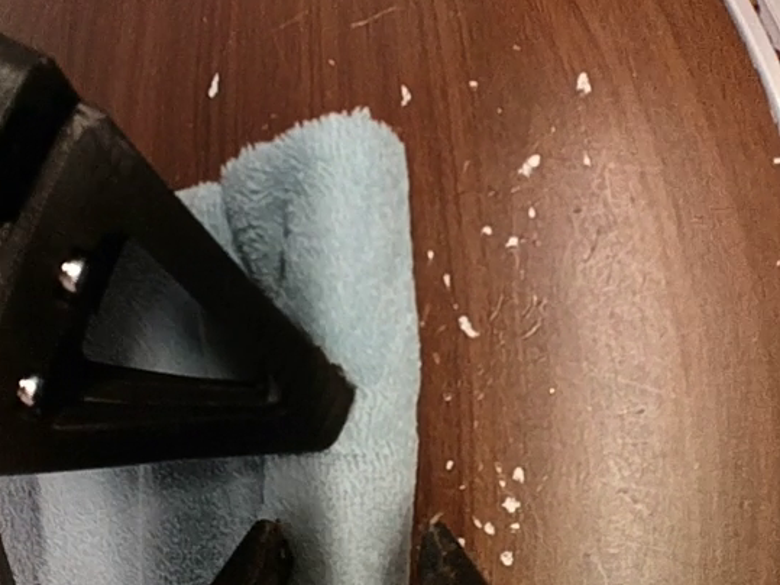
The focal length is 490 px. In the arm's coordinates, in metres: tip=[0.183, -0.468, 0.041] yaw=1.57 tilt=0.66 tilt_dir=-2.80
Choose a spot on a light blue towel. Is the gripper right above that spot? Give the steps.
Light blue towel: at (110, 546)
Spot straight below the gripper: (348, 544)
Gap right in the image ≈ -0.069 m
Gap up in the image ≈ -0.013 m
Image right, in the arm's axes = (cos(yaw), sin(yaw)) = (cos(1.57), sin(1.57)) = (0.001, 1.000)
Image up, in the arm's axes = (-sin(yaw), cos(yaw)) = (-1.000, 0.001)
Move = gap right × image right + gap up × image up = -0.069 × (0.001, 1.000) + (-0.013) × (-1.000, 0.001) = (0.013, -0.069) m
Goal = tip + move = (0.183, -0.468) + (0.013, -0.069) = (0.196, -0.537) m
Distance to move = √(0.013² + (-0.069)²) = 0.070 m
Lined up (within 0.02 m)? 0.070 ≥ 0.02, so no
